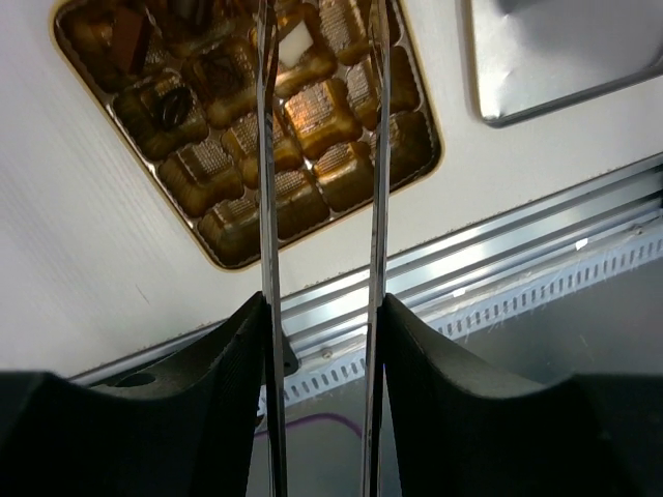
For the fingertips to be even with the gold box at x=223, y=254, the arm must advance 10 cm.
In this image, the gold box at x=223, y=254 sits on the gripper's left.
